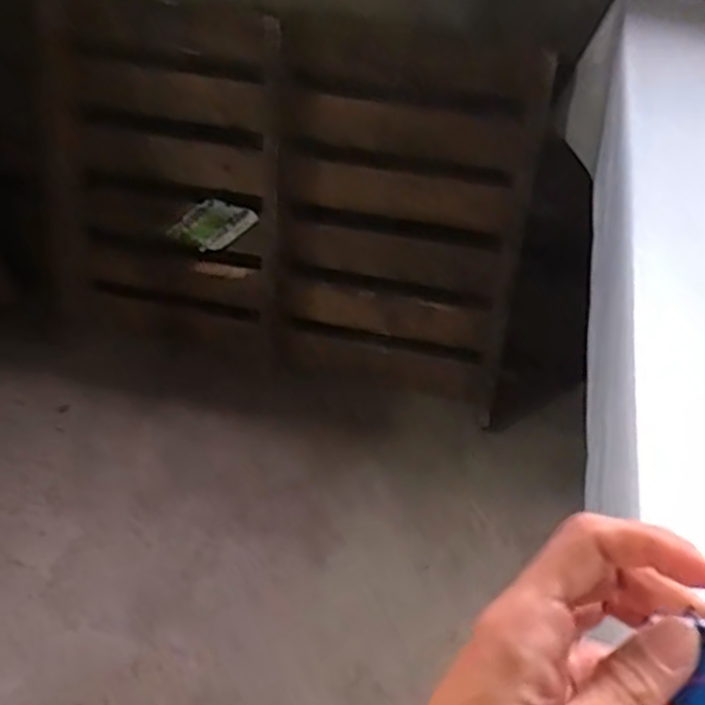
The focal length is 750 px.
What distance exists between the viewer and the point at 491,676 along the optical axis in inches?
8.23

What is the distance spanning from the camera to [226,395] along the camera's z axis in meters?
1.61

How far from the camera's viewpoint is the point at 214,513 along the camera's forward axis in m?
1.42

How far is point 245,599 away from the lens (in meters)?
1.36

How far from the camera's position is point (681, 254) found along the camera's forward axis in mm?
664

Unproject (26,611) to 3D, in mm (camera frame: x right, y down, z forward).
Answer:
(-544, 434, 1269)

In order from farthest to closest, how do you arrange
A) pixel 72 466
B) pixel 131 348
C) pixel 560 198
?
pixel 131 348 → pixel 72 466 → pixel 560 198

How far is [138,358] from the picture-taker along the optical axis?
1.64 metres

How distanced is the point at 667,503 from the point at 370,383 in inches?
45.19

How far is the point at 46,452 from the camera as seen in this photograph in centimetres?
149.8

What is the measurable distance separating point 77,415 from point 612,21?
4.081 feet

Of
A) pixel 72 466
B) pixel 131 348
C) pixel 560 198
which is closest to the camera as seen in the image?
pixel 560 198

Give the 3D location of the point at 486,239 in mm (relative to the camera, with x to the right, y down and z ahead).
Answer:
(257, -217, 1428)

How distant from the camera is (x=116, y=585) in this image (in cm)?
132.5

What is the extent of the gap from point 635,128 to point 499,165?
1.578 ft

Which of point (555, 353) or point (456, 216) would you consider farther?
point (555, 353)

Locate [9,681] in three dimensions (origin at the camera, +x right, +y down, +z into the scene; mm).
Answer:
(-532, 512, 1176)

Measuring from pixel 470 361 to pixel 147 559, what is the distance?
74.7 centimetres

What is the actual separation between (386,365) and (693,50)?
85.3cm

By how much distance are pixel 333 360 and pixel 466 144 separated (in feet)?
1.75

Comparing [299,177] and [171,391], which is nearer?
[299,177]

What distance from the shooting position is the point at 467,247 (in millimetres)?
1444

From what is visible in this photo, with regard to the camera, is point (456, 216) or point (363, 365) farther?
point (363, 365)
